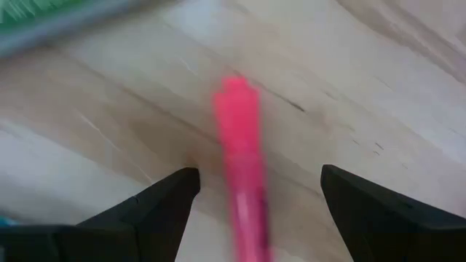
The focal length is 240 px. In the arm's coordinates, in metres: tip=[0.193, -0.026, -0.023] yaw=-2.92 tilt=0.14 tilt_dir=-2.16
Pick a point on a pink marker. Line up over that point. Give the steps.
Pink marker: at (240, 167)
Spot straight below the gripper: (256, 172)
Gap right in the picture ~ -0.008 m
Gap up in the picture ~ 0.008 m
Picture right, in the arm's axes = (cos(yaw), sin(yaw)) = (cos(-2.92), sin(-2.92)) = (-0.976, -0.220)
Picture up, in the arm's axes = (-sin(yaw), cos(yaw)) = (0.220, -0.976)
Move = gap right * picture right + gap up * picture up = -0.008 * (-0.976, -0.220) + 0.008 * (0.220, -0.976) = (0.010, -0.006) m
Goal = tip + move = (0.193, -0.026) + (0.010, -0.006) = (0.203, -0.032) m
Length of the move = sqrt(0.010**2 + (-0.006)**2) = 0.012 m
Lined up before the move (within 0.02 m)? 0.012 < 0.02, so yes
